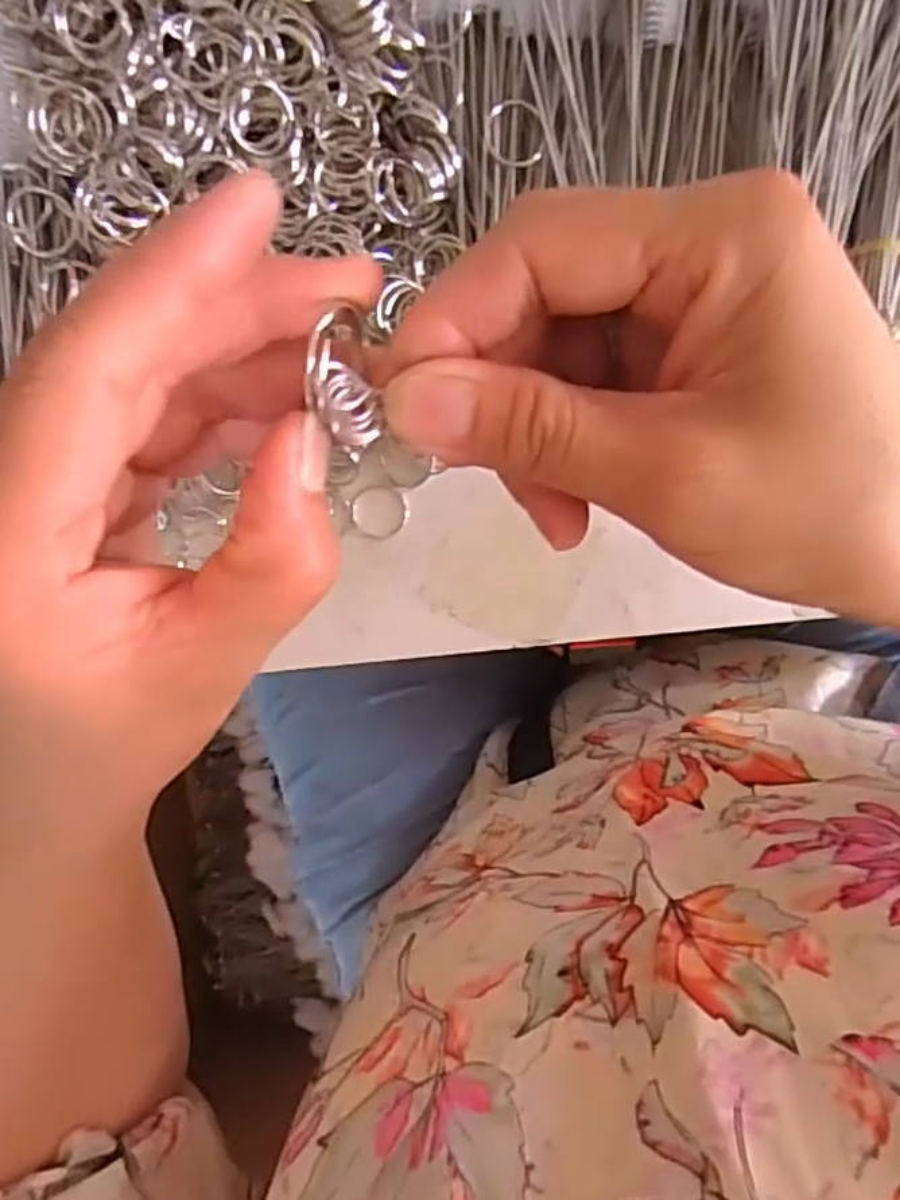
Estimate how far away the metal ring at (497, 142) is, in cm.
32.4
